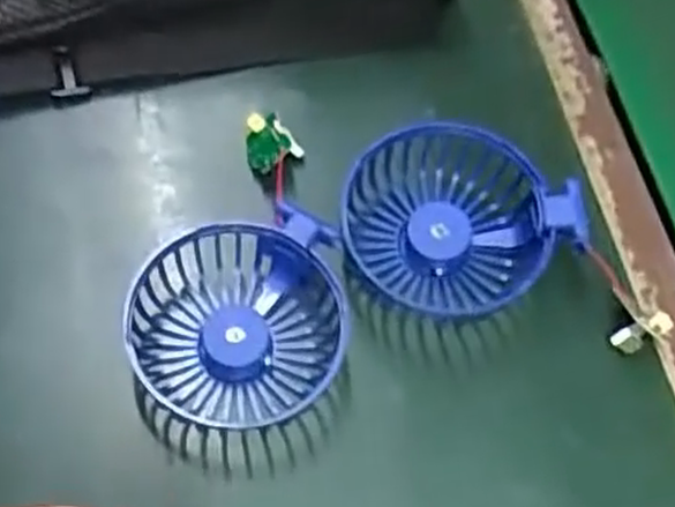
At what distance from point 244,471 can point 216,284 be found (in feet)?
0.272

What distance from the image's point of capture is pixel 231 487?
362mm

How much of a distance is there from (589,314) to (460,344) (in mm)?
59

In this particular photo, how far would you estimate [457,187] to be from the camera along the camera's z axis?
1.386 feet

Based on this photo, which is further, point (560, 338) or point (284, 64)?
point (284, 64)

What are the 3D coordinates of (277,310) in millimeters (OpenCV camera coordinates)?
(-27, 25, 382)

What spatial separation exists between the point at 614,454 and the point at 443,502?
0.243 feet

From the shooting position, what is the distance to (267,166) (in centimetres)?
40.7

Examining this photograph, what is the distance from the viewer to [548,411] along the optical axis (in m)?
0.376

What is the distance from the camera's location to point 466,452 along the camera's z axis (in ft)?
1.202

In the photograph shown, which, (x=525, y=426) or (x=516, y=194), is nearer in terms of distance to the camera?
(x=525, y=426)

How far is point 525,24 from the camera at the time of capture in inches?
18.72

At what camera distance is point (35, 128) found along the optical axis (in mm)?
417

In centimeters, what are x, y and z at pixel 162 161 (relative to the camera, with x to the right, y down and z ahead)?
(-8.4, -4.4, 41.7)

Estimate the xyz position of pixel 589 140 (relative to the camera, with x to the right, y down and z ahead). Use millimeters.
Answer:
(121, -54, 449)

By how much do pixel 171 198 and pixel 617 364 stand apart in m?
0.211

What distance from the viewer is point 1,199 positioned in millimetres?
395

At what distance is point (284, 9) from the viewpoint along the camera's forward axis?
1.463ft

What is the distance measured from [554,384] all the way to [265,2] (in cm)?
22.9

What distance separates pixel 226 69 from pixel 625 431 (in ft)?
0.824
